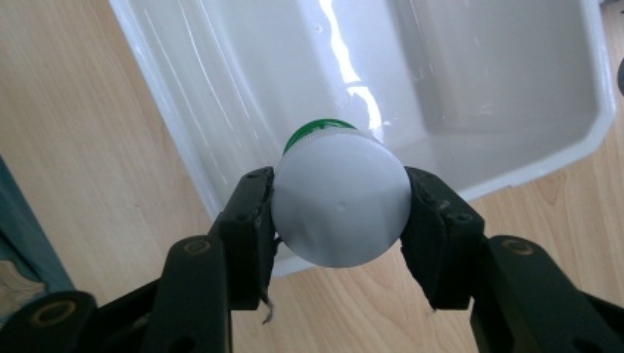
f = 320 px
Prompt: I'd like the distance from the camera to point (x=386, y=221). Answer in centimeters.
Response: around 8.9 centimeters

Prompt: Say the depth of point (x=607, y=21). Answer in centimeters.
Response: around 25.4 centimeters

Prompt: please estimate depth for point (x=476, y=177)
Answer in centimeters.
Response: around 16.8 centimeters

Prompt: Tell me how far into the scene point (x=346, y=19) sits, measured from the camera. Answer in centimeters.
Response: around 24.1 centimeters

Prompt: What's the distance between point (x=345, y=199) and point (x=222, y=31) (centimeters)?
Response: around 20.3 centimeters

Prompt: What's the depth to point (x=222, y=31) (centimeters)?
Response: around 23.7 centimeters

